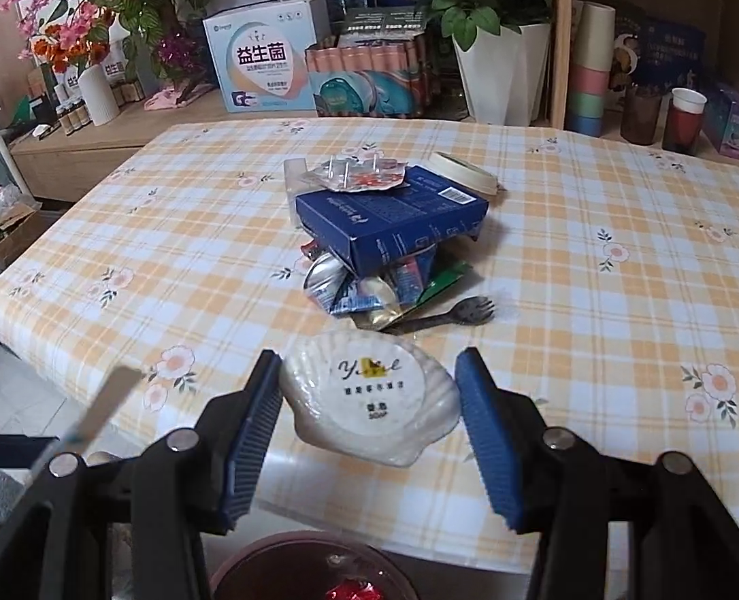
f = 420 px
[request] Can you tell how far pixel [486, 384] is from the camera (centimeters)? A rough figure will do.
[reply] 10 cm
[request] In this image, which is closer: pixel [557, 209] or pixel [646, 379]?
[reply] Pixel [646, 379]
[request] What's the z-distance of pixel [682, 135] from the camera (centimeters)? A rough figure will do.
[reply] 52 cm
